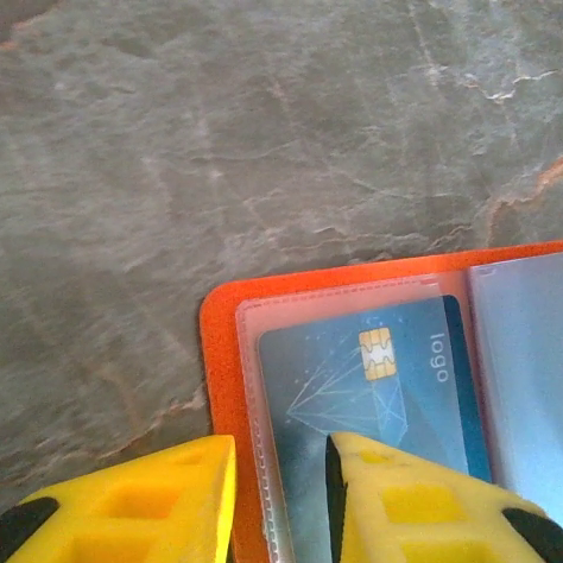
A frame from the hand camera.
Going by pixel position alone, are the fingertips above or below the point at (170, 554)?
Above.

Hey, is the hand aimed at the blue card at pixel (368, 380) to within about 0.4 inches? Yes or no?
No.

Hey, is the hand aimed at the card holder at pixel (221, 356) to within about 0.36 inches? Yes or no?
No.

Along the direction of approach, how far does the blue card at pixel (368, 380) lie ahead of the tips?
0.8 inches.

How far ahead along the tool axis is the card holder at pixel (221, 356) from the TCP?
0.5 inches.

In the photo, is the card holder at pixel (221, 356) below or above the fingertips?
Above.

